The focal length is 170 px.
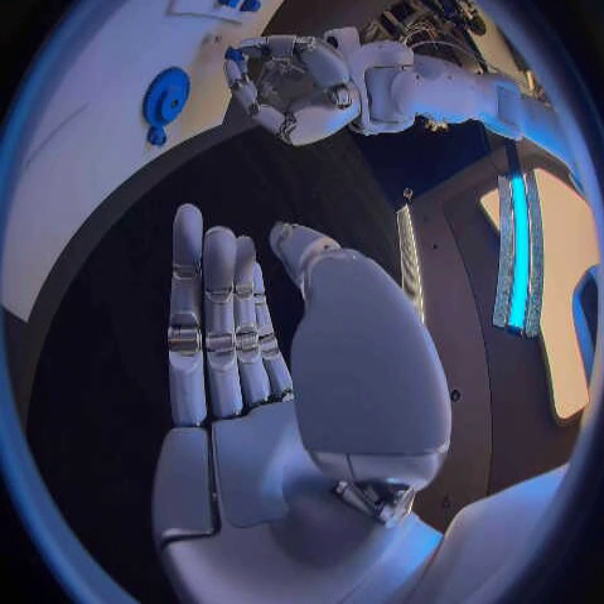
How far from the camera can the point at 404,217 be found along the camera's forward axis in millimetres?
2174

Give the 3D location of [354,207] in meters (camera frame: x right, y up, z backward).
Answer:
(0.448, 0.636, -1.305)

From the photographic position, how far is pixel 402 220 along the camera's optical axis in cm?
218.3

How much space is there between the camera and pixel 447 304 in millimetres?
1323

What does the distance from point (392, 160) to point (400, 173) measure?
0.19 metres

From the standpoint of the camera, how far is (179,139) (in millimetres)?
167

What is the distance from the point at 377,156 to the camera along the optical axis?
1.90 metres

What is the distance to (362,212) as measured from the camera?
138.5 centimetres

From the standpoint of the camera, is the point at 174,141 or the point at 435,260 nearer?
the point at 174,141

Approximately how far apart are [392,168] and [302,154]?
1.78 metres

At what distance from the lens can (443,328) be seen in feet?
4.23

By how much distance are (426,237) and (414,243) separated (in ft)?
0.61

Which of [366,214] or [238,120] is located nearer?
[238,120]

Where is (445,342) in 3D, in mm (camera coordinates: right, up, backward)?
(1330, -303, -1228)

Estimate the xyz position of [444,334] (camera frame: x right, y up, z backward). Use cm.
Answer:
(134.0, -25.1, -126.0)

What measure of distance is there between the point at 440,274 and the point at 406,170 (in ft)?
4.37

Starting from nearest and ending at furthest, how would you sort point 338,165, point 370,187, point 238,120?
point 238,120
point 338,165
point 370,187

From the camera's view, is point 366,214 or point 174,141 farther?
point 366,214

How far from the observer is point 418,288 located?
5.498 ft

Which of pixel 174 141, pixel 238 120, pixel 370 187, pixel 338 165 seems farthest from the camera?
pixel 370 187

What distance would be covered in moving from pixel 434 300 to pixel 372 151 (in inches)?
68.59

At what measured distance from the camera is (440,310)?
1365 millimetres

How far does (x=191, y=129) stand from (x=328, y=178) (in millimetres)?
1131
